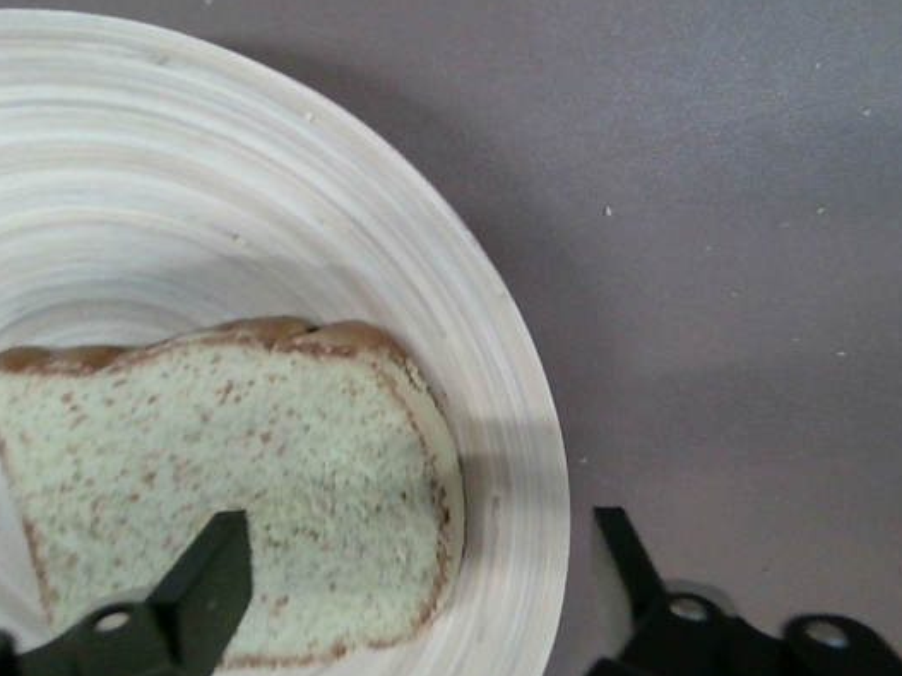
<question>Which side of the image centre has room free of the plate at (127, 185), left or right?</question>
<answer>right</answer>
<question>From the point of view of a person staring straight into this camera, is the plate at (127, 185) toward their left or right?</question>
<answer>right</answer>
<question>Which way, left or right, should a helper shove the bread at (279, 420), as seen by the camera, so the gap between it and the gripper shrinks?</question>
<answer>right</answer>
